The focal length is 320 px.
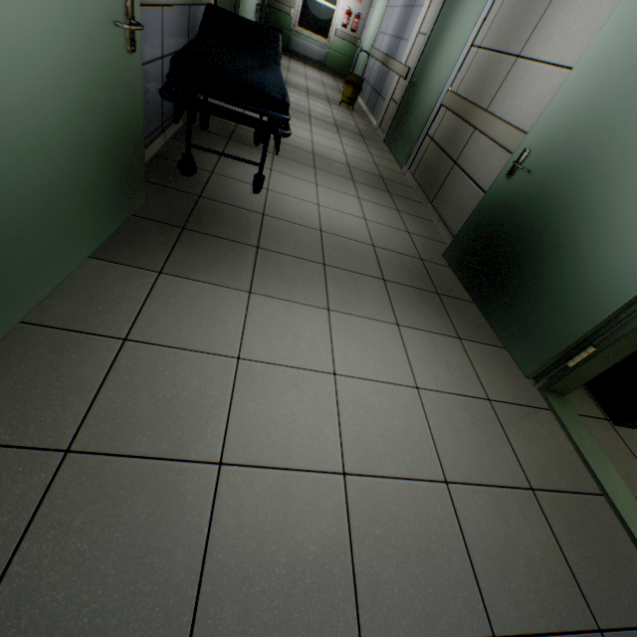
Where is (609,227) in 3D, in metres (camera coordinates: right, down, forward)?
(1.65, -0.52, 1.81)

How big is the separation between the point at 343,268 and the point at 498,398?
4.45 ft

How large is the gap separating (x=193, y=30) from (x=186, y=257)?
2.80 meters

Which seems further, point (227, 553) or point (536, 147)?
point (536, 147)

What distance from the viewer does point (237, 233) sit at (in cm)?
230

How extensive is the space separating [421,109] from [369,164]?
1188mm

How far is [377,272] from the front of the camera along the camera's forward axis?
2568 millimetres

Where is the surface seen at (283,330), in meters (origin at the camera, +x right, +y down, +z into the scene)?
(-0.20, 0.07, 1.78)

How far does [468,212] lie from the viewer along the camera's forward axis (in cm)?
327

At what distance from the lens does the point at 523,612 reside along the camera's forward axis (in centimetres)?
117

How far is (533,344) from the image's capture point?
2.13m

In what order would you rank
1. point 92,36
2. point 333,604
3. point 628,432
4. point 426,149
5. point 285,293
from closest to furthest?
point 333,604 < point 92,36 < point 285,293 < point 628,432 < point 426,149

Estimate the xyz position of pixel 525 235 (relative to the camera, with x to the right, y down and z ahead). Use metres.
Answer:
(1.49, -0.60, 2.30)

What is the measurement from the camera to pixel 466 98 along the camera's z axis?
3725 mm

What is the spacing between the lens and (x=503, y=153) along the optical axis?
9.70 ft

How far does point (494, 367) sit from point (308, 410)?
144cm

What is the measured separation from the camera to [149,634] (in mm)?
846

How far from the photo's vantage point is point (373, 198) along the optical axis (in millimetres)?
3732

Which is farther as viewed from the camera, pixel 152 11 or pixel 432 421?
pixel 152 11

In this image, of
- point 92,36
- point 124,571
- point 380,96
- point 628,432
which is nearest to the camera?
point 124,571

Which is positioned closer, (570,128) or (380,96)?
(570,128)

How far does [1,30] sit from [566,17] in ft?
12.2

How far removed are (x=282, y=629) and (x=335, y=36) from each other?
44.2ft
